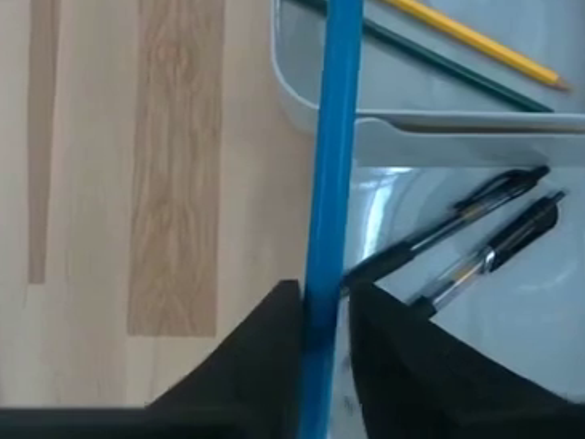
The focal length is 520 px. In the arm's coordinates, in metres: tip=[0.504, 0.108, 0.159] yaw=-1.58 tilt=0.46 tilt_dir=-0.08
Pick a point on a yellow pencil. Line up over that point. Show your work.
Yellow pencil: at (545, 74)
Where the gripper would land: (323, 297)
Error right in the image ≈ 0.144 m
Error up in the image ≈ 0.110 m
Image right, in the arm's axes = (cos(yaw), sin(yaw)) = (cos(-1.58), sin(-1.58)) = (-0.009, -1.000)
Image up, in the arm's axes = (-sin(yaw), cos(yaw)) = (1.000, -0.009)
Move = error right * image right + error up * image up = 0.144 * (-0.009, -1.000) + 0.110 * (1.000, -0.009) = (0.109, -0.145) m
Target = tip + move = (0.504, 0.108) + (0.109, -0.145) = (0.613, -0.037) m
Length of the move = sqrt(0.109^2 + (-0.145)^2) = 0.181 m
Lined up already (within 0.02 m)? 0.181 >= 0.02, so no
